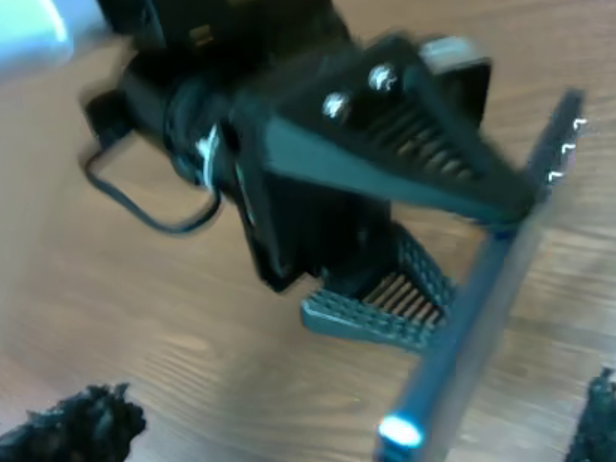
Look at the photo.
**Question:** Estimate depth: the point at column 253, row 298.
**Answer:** around 49.3cm

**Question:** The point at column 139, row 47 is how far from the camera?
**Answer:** around 23.6cm

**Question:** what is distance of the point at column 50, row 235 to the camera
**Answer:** around 83.3cm

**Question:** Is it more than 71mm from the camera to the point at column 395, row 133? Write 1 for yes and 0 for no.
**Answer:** 1

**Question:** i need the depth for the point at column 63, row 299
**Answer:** around 72.4cm

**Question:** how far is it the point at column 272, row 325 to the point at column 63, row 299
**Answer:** around 40.7cm

